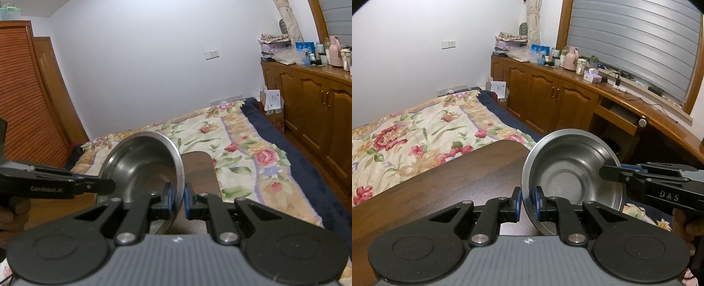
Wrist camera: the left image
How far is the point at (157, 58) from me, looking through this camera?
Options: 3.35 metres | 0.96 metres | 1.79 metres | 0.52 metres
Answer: 1.79 metres
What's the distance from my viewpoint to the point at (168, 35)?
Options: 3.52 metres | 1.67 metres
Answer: 1.67 metres
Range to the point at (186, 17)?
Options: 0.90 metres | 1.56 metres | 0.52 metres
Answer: 1.56 metres
